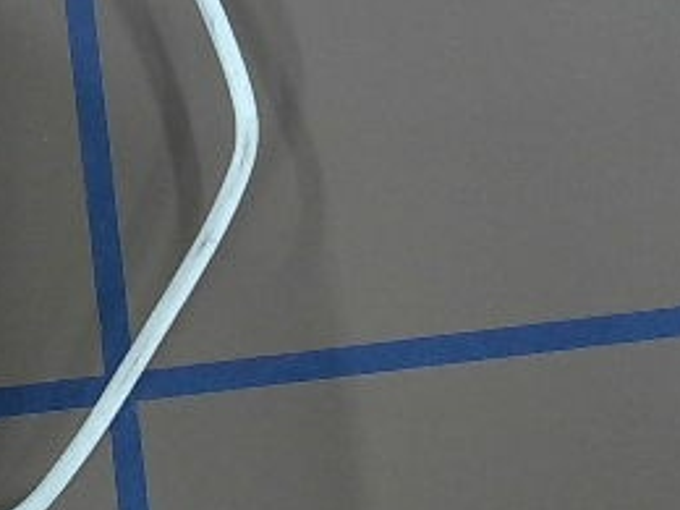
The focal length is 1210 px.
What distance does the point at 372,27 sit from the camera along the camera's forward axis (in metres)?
0.421

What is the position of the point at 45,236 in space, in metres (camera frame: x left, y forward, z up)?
(0.099, 0.404, 0.006)

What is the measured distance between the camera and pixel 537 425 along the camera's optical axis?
0.410 meters

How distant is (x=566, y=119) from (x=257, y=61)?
4.22 inches

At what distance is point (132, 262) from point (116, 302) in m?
0.014

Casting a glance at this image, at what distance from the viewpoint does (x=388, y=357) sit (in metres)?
0.408

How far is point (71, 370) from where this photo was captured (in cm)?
39.9

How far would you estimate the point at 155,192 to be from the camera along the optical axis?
0.409 m

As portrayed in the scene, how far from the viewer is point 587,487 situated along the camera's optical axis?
1.341 ft

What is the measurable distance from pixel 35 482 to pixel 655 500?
0.204 metres

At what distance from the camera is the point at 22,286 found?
0.401m

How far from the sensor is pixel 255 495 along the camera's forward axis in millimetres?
399

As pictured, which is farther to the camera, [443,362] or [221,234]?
[443,362]

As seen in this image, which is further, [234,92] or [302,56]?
[302,56]

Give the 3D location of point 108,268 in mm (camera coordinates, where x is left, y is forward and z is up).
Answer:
(78, 404, -4)

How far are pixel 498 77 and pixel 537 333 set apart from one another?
89 mm
